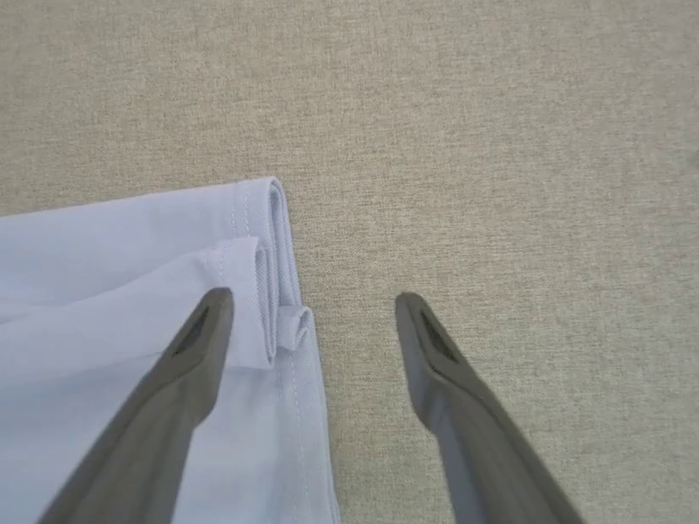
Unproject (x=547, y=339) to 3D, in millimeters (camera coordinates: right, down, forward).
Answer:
(83, 33, 187)

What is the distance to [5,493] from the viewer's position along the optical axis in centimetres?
16.0

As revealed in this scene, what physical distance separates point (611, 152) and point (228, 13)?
19.4 centimetres

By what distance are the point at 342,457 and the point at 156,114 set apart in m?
0.180

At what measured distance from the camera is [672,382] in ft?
0.622

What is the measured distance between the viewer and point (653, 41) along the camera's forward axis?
0.693 ft

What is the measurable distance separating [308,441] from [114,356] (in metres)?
0.087

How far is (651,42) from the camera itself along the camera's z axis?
211 mm

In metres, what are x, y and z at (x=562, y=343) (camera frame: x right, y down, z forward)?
(0.090, 0.034, 0.187)

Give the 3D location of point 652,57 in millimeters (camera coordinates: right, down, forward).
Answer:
(143, -97, 210)

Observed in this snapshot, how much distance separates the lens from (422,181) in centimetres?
19.2

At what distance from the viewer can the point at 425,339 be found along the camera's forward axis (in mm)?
93

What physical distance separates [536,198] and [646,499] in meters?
0.134

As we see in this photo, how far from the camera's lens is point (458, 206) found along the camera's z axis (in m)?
0.192

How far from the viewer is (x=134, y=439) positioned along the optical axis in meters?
0.062

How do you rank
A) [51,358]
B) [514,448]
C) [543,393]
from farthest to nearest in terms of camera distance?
[543,393] → [51,358] → [514,448]

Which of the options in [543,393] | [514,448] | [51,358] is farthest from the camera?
[543,393]

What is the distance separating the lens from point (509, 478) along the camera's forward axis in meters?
0.064

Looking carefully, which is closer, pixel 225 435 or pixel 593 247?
pixel 225 435

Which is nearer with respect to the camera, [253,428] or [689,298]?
[253,428]

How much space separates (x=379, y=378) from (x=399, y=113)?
12.0 centimetres

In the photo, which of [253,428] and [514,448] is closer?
[514,448]

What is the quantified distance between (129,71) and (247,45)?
6.1 centimetres
